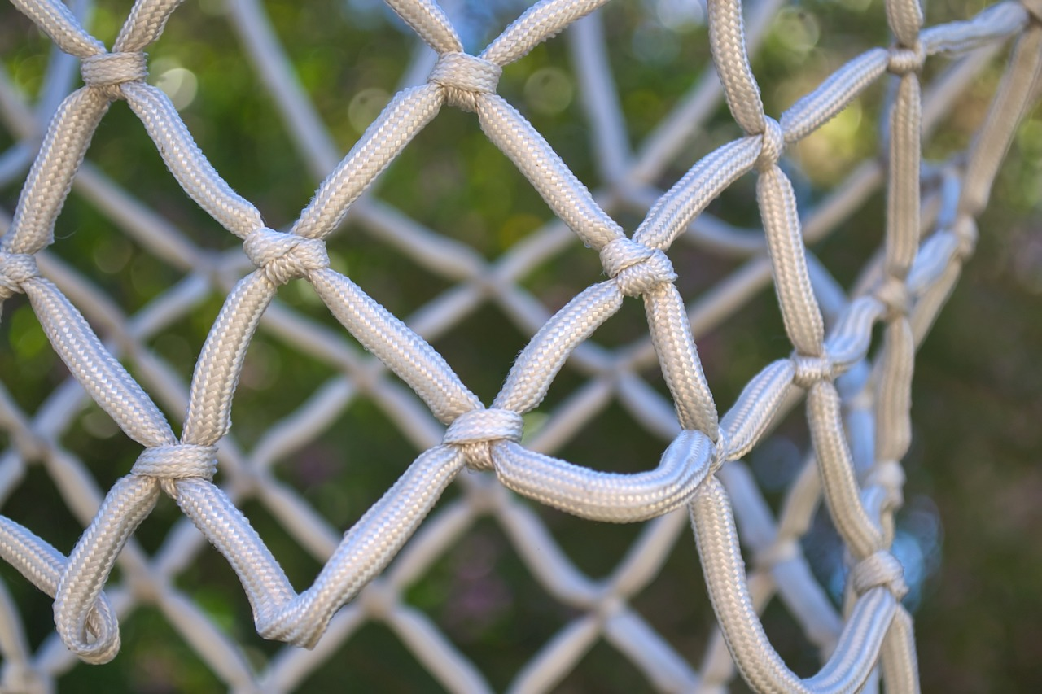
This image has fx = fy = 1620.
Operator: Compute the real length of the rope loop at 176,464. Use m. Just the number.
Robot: 0.020
